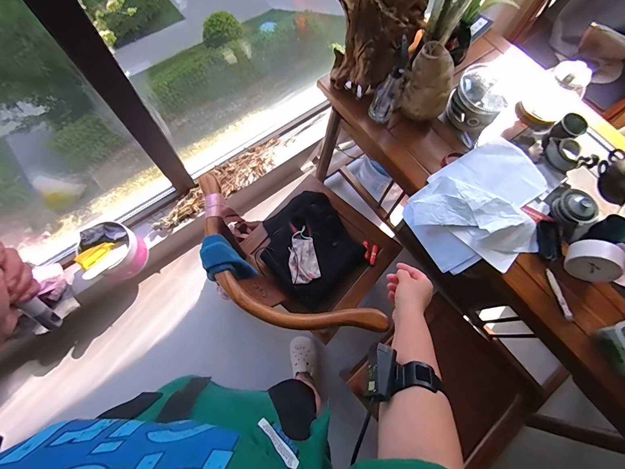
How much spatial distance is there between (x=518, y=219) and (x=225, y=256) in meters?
0.74

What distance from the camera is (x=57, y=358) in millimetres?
1312

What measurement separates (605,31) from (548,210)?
3.362 ft

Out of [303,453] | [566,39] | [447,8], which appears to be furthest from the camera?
[566,39]

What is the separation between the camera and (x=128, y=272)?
124.6 centimetres

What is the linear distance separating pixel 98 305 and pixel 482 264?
167.7cm

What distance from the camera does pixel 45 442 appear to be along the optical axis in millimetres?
249

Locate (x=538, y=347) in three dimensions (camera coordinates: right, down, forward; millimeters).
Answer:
(1034, 515, 1438)

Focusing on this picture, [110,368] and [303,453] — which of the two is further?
[110,368]

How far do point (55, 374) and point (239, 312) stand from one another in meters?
0.77

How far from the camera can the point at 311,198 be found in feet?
3.69

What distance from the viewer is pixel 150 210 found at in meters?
1.38

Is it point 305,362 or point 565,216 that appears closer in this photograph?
point 565,216

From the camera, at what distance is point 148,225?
1.34 meters

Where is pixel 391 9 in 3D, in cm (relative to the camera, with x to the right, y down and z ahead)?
(20.3, -57.9, 81.1)

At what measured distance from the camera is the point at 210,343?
140.2 cm

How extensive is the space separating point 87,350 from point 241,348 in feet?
2.12

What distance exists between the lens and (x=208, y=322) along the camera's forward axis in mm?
1424

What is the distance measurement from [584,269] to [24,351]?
6.491 ft

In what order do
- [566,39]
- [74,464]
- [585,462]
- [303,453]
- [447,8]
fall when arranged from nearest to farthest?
1. [74,464]
2. [303,453]
3. [447,8]
4. [585,462]
5. [566,39]

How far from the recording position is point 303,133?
1540 millimetres

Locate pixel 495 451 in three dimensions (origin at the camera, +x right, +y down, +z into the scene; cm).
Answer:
(53.9, 64.1, 92.7)

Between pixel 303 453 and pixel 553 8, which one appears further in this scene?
pixel 553 8
